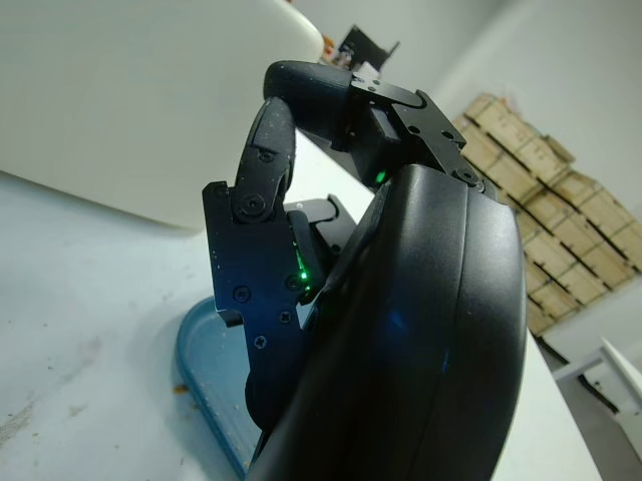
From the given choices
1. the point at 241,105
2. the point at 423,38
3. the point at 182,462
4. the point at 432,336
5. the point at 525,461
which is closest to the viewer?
the point at 432,336

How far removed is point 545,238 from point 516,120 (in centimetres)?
107.4

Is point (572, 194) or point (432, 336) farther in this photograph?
point (572, 194)

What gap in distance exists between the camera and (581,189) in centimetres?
243.2

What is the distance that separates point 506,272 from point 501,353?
1.7 cm

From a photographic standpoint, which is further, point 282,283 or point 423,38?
point 423,38

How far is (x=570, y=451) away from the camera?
15.39 inches

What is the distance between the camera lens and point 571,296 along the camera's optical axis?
2.551 metres

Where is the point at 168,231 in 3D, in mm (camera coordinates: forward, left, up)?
(225, 107, 4)

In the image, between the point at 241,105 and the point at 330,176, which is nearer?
the point at 241,105

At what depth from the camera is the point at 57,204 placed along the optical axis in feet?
0.605

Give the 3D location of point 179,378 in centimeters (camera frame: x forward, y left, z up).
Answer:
(16.1, 7.1, -7.5)

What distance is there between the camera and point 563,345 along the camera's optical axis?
2680 millimetres

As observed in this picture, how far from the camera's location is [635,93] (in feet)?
7.487

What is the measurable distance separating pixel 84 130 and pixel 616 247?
3.250m

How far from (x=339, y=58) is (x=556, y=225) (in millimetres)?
2841

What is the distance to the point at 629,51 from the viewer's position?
2246 mm

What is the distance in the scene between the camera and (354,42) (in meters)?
3.473

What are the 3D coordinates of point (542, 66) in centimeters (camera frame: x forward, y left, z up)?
(256.9, -199.0, 147.4)

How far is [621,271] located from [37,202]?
333.6 cm

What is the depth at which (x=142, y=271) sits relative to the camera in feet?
0.623

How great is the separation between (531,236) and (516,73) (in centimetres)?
147.8

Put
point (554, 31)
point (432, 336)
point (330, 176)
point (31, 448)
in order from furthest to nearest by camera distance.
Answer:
point (554, 31) → point (330, 176) → point (31, 448) → point (432, 336)
